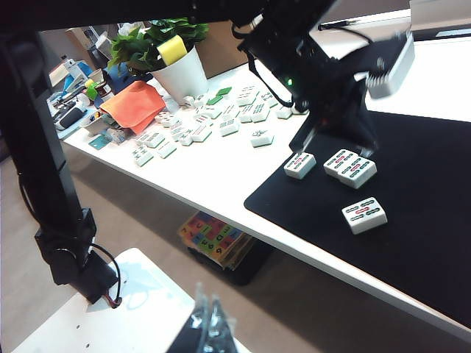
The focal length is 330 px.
Q: Measuring x from the photo's centre, increasing to the right, is the orange cloth at column 137, row 104's horizontal error positive or negative?
A: negative
Q: Is the orange cloth at column 137, row 104's pixel x-coordinate greater than half the image width?
A: no
